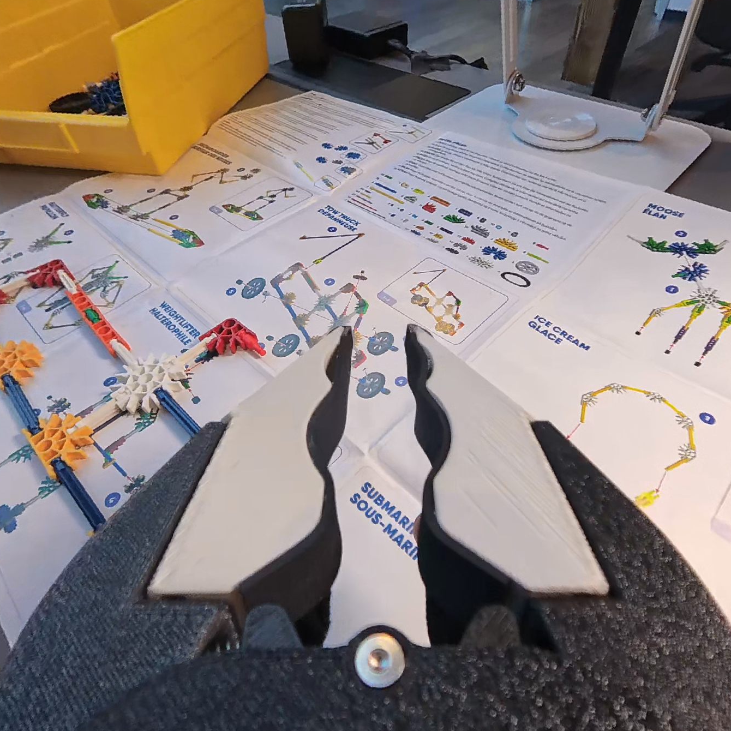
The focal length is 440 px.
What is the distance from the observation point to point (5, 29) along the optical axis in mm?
445

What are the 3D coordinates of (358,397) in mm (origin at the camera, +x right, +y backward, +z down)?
(-3, -229, 17)

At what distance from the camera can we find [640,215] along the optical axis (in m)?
0.300

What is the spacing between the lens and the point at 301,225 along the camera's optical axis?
0.334 metres

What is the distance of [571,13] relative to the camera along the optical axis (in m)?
3.001

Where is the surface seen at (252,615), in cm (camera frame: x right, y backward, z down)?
(-1.5, -5.9, 3.4)

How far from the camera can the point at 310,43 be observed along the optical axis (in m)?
0.551

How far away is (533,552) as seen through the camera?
66 mm

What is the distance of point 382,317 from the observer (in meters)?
0.267

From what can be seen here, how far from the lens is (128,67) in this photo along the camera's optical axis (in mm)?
337

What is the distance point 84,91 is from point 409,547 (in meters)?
0.612

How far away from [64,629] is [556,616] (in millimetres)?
66

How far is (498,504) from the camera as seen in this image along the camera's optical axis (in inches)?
2.93

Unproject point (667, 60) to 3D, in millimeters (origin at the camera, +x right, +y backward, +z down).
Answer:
(1664, -2375, -1662)

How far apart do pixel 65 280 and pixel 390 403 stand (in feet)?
0.779
